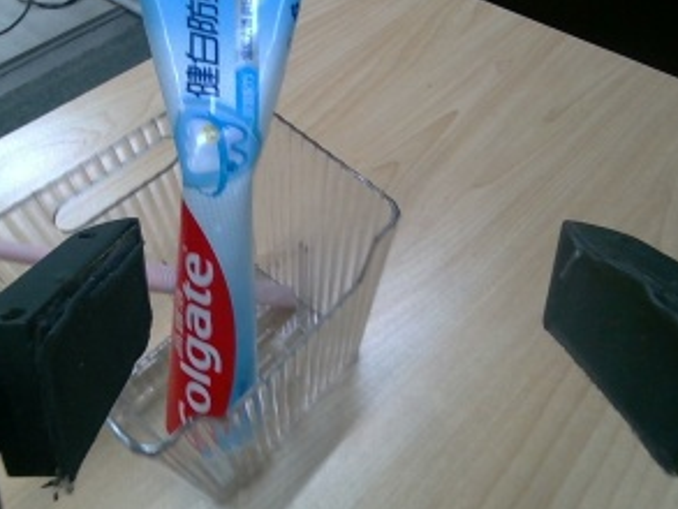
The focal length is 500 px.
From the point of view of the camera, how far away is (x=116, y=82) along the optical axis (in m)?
0.377

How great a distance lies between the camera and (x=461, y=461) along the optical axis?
225mm

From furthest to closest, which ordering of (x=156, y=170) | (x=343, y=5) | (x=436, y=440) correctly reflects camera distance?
(x=343, y=5) > (x=436, y=440) > (x=156, y=170)

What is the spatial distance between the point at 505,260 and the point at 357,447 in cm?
13.6

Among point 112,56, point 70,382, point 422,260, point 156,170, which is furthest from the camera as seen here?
point 112,56

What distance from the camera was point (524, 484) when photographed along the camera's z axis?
0.221 meters

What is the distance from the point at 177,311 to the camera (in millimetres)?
173

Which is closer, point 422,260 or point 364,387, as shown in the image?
point 364,387

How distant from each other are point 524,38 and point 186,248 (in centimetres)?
37.5

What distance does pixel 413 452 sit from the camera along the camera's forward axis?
8.92 inches

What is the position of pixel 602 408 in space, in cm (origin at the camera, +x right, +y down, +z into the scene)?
(12.5, 7.3, 24.2)

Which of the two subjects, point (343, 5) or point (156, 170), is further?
point (343, 5)

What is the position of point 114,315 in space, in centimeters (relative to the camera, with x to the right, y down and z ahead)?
(-3.8, 1.1, 8.4)

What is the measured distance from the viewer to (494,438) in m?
0.232

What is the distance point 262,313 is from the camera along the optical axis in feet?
0.859

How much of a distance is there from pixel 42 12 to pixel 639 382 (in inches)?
75.34

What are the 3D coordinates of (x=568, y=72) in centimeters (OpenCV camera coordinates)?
(17.8, -14.2, 39.8)

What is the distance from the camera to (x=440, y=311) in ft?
0.885

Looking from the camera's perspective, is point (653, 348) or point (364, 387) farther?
point (364, 387)

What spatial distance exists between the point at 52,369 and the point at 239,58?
0.123 meters

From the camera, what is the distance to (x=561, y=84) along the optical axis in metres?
0.388

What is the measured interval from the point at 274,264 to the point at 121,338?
18.0 centimetres

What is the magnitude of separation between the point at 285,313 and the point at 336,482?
8.6 cm
